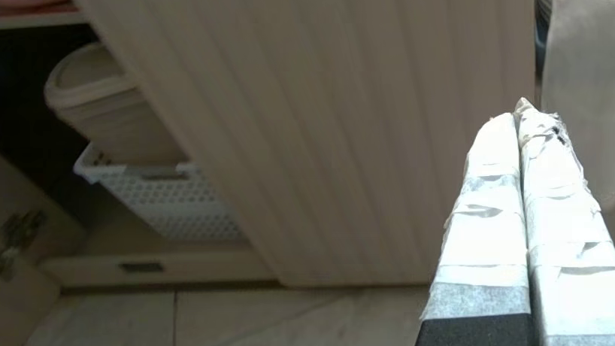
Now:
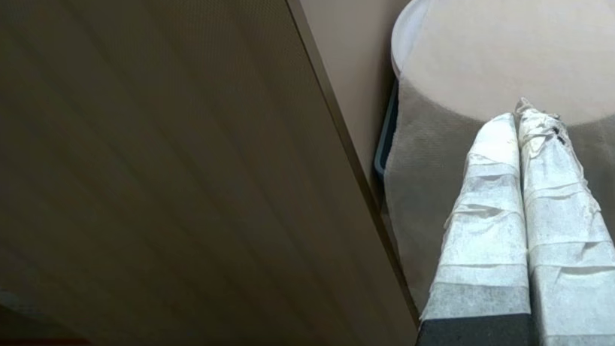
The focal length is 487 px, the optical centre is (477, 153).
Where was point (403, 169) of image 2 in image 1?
[562, 42]
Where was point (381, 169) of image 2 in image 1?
[542, 44]
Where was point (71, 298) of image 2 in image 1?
[248, 184]
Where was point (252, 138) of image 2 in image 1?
[466, 7]
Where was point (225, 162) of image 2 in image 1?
[436, 30]
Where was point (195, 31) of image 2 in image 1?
out of view
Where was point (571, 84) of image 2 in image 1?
out of view
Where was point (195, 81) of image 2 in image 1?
out of view
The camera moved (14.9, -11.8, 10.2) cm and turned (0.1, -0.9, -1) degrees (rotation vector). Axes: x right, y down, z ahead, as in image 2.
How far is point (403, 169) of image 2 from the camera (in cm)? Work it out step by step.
In image 1: (562, 42)
Lens distortion: small
Corrected for the turn = (562, 42) rotated by (-0.1, 0.9, 1) degrees = (572, 44)
Shift in x = 572 − 403 = 169 px
Pixels from centre = 572 − 477 = 95 px
Depth = (focal length × move right − pixels from centre × move ahead) / shift = (487 × 14.9 − 95 × 10.2) / 169 = (7256.3 − 969) / 169 = 6287.3 / 169 = 37.2 cm
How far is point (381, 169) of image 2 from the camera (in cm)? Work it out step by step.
In image 1: (542, 44)
Lens distortion: small
Corrected for the turn = (542, 44) rotated by (-0.1, 0.9, 1) degrees = (552, 46)
Shift in x = 552 − 381 = 171 px
Pixels from centre = 552 − 477 = 75 px
Depth = (focal length × move right − pixels from centre × move ahead) / shift = (487 × 14.9 − 75 × 10.2) / 171 = (7256.3 − 765) / 171 = 6491.3 / 171 = 38.0 cm
